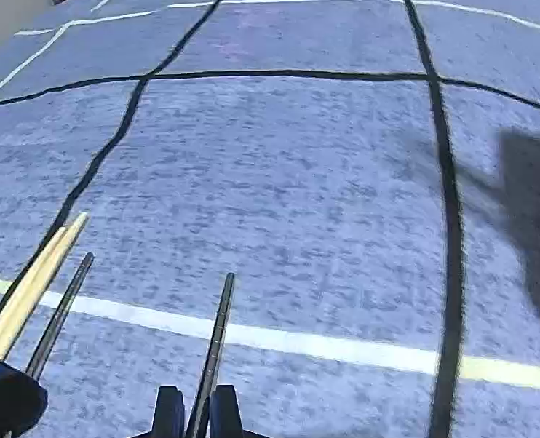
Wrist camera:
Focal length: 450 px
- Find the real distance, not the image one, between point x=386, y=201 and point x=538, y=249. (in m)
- 0.061 m
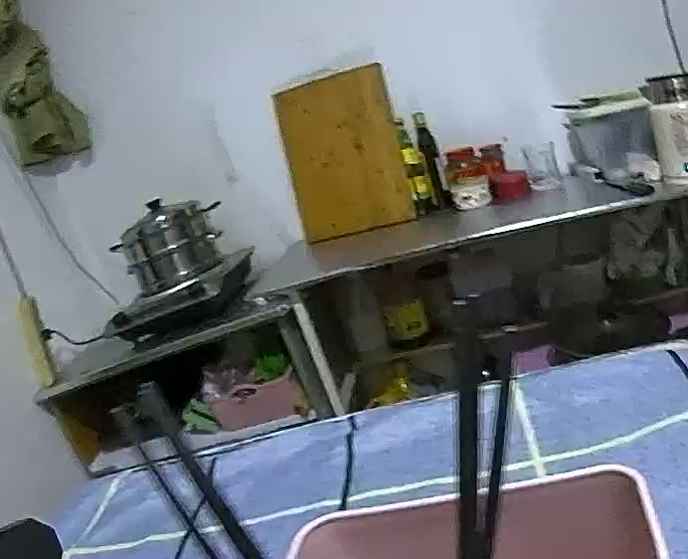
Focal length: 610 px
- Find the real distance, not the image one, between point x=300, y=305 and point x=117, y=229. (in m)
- 0.812 m
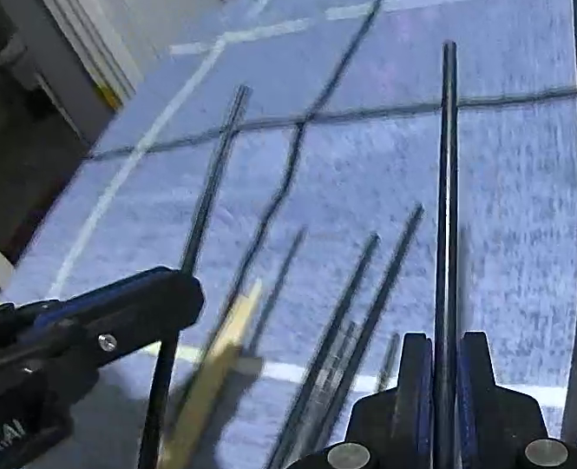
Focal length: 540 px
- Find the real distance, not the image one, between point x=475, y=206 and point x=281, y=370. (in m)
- 0.109 m
